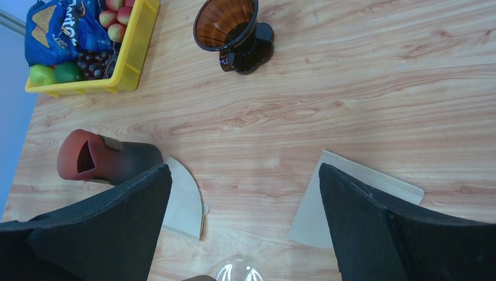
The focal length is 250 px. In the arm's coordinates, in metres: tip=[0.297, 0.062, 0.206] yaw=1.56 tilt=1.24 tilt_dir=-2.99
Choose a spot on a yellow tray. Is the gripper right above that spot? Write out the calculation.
Yellow tray: at (123, 82)
Spot straight below the gripper: (308, 198)
Gap right in the picture ≈ -0.342 m
Gap up in the picture ≈ 0.237 m
Picture right, in the arm's axes = (cos(yaw), sin(yaw)) = (cos(1.56), sin(1.56)) = (0.011, 1.000)
Picture up, in the arm's axes = (-sin(yaw), cos(yaw)) = (-1.000, 0.011)
Move = gap right · picture right + gap up · picture up = -0.342 · (0.011, 1.000) + 0.237 · (-1.000, 0.011) = (-0.241, -0.339) m
Goal = tip + move = (0.297, 0.062) + (-0.241, -0.339) = (0.056, -0.277) m
Length of the move = √((-0.241)² + (-0.339)²) = 0.416 m
Lined up (within 0.02 m)? 0.416 ≥ 0.02, so no
